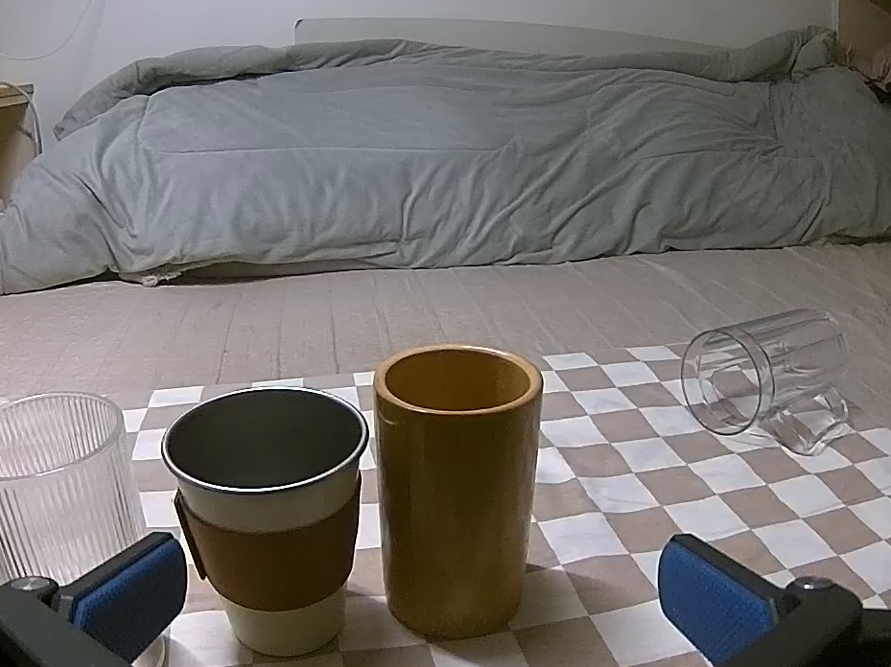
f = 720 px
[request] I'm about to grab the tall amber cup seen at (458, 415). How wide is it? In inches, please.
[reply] ~2.5 in
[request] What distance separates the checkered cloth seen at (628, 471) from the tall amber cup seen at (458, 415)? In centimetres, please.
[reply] ~21.3 cm
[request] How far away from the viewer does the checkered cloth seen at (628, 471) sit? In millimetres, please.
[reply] ~441 mm
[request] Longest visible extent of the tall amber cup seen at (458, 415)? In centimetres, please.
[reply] ~13.4 cm
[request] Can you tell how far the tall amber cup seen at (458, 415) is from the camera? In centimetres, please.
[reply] ~26.9 cm
